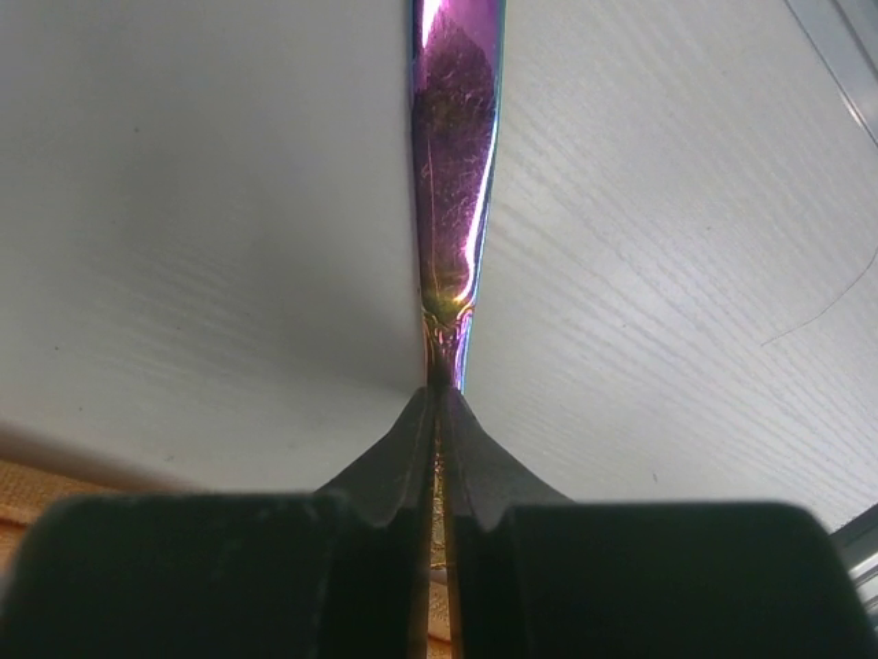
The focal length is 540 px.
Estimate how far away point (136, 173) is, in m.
0.109
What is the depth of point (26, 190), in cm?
10.7
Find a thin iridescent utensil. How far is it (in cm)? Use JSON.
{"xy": [458, 33], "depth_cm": 10.3}
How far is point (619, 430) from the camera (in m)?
0.175
